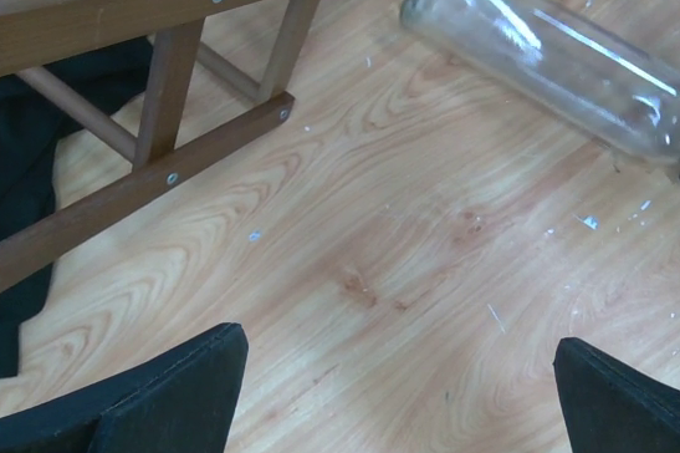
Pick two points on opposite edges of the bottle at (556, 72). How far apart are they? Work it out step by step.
Real span ≈ 6.8 cm
Edges: (540, 103), (587, 18)
Span in pixels = √((587 - 540)² + (103 - 18)²) = 97 px
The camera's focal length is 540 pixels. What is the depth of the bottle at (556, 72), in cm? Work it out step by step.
Distance from the camera = focal length · real span / span in pixels = 540 · 6.8 / 97 = 37.9 cm
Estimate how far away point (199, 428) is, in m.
0.119
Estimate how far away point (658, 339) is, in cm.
37.1
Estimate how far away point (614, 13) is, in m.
0.383
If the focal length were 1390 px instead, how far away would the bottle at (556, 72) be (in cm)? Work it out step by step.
Distance from the camera = focal length · real span / span in pixels = 1390 · 6.8 / 97 = 97.4 cm
